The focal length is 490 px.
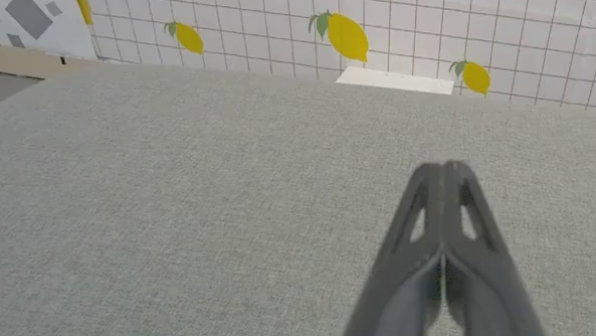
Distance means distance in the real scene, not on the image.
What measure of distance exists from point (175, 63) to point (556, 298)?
3.388 feet

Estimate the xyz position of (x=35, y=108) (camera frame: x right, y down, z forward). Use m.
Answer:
(-0.207, -0.050, 0.454)

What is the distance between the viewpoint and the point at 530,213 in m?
0.27

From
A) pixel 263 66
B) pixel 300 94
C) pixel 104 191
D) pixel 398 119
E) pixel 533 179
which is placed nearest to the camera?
pixel 533 179

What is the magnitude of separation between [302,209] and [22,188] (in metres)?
0.17

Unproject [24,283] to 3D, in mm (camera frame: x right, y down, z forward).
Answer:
(-130, 55, 276)

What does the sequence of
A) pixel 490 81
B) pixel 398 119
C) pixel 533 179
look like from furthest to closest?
pixel 490 81 → pixel 398 119 → pixel 533 179

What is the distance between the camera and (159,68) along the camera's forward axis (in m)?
0.50

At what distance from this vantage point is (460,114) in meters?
0.39

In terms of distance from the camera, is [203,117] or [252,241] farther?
[203,117]

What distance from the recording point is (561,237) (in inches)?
9.85

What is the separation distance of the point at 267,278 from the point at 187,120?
184 millimetres

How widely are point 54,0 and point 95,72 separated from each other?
0.77 m

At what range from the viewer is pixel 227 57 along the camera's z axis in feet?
3.51

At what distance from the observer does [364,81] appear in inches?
36.69

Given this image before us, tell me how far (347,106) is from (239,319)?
0.21 metres

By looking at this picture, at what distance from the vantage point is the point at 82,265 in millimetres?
282

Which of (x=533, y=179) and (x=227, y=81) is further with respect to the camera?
(x=227, y=81)

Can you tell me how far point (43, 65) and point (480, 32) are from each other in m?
0.99

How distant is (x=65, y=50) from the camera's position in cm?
122.6

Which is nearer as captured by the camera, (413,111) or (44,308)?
(44,308)

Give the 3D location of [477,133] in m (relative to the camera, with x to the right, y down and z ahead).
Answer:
(0.134, -0.026, 0.352)

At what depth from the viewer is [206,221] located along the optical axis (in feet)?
0.98
